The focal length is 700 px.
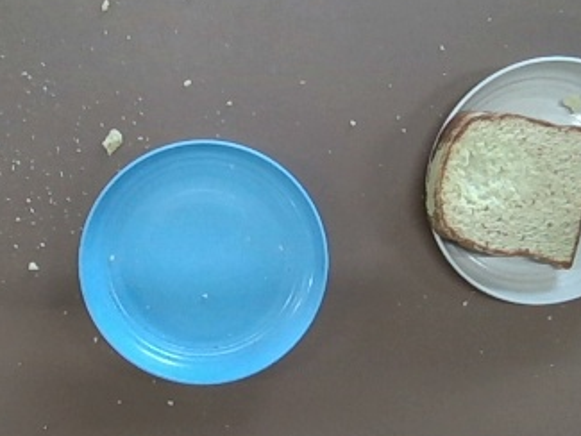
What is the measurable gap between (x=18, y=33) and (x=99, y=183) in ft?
0.43

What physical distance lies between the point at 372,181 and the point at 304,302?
11.4 centimetres

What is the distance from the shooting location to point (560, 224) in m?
0.58

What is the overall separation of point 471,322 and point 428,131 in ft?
0.55

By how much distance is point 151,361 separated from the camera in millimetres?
552

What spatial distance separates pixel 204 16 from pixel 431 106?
0.20 meters

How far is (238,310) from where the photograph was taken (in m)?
0.57

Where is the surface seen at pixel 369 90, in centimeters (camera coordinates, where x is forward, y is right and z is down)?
(57.0, 6.1, -10.2)

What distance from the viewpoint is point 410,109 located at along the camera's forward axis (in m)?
0.58

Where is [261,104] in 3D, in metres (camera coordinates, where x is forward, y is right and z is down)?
(0.559, -0.024, -0.090)

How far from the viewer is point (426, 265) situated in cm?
59.7

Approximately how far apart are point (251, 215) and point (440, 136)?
0.16 meters

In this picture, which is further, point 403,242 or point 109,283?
point 403,242

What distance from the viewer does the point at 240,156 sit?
0.54 m

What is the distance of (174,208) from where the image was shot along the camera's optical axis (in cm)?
55.1

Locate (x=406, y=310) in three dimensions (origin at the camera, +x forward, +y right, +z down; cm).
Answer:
(59.9, 9.6, 7.8)

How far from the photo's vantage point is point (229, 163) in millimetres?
548

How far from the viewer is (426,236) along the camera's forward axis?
593mm

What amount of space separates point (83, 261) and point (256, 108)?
0.604 feet

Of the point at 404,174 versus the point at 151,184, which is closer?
the point at 151,184
